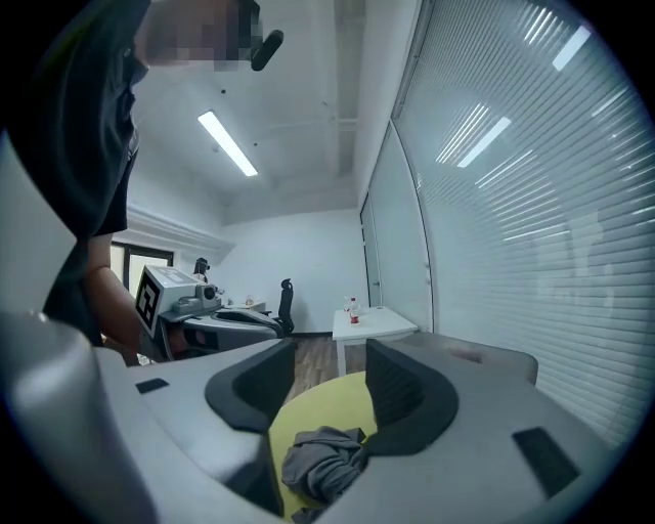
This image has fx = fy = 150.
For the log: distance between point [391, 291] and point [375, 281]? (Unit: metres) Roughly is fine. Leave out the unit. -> 0.7
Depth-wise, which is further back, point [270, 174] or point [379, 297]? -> point [270, 174]
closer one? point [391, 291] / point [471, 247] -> point [471, 247]
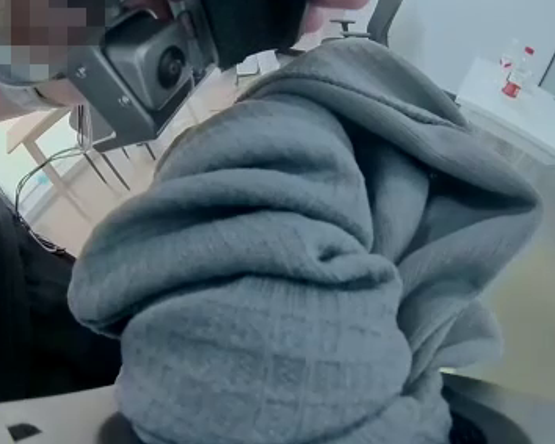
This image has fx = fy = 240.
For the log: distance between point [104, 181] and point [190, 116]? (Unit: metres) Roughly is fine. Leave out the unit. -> 0.9
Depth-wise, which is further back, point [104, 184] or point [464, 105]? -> point [104, 184]
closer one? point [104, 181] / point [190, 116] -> point [104, 181]
